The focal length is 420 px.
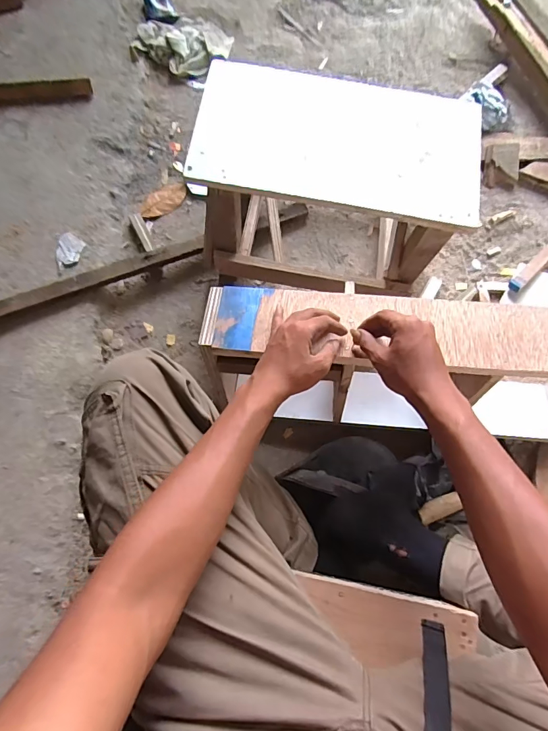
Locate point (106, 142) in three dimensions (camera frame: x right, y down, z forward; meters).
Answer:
(-0.361, -0.480, 0.898)

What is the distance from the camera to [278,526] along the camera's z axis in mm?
545

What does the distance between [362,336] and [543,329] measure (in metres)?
0.252

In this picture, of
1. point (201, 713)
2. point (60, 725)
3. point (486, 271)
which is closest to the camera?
point (60, 725)

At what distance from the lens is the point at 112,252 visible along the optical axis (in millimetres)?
851

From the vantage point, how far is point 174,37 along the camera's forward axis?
38.50 inches

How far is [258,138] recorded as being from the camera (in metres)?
0.618

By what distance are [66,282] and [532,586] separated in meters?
0.809

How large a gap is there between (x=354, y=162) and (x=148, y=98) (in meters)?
0.616

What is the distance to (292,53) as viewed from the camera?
1.020 m

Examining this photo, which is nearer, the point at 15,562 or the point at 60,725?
the point at 60,725

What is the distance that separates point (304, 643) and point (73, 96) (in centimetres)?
111.8

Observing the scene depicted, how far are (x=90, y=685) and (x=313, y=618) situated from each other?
241 millimetres

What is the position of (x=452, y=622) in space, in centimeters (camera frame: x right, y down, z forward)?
(20.9, 30.0, 48.8)

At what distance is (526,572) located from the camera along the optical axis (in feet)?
1.036

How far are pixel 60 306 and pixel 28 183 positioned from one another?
0.306 m

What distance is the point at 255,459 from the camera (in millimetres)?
752

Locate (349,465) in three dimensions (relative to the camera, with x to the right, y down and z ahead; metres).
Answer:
(0.131, 0.174, 0.725)

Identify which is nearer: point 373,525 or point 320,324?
point 320,324

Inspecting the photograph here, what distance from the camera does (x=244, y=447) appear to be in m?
0.404

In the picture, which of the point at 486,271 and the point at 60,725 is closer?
the point at 60,725

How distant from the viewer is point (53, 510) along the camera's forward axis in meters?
0.683

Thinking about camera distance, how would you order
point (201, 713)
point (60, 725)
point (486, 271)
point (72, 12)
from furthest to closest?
1. point (72, 12)
2. point (486, 271)
3. point (201, 713)
4. point (60, 725)
